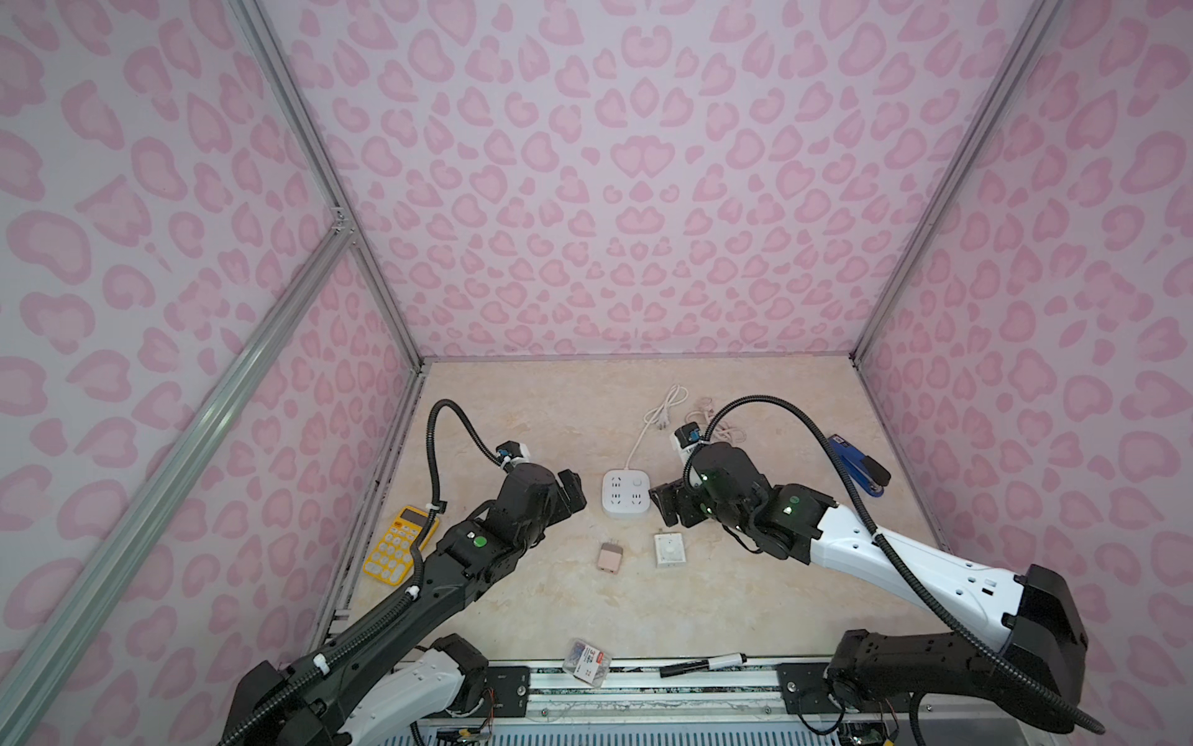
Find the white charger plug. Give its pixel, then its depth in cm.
(670, 547), 87.6 cm
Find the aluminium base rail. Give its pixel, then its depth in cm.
(749, 695), 74.7 cm
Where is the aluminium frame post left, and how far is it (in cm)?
(345, 221), 92.7 cm
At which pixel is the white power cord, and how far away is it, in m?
(653, 416), 1.094 m
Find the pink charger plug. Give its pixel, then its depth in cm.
(611, 553), 88.1 cm
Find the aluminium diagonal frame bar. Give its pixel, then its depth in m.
(338, 232), 0.914 m
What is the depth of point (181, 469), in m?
0.566
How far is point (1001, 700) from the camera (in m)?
0.447
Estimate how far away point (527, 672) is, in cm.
76.4
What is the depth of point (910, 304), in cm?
105.9
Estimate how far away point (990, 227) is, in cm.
84.6
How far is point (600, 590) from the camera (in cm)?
85.8
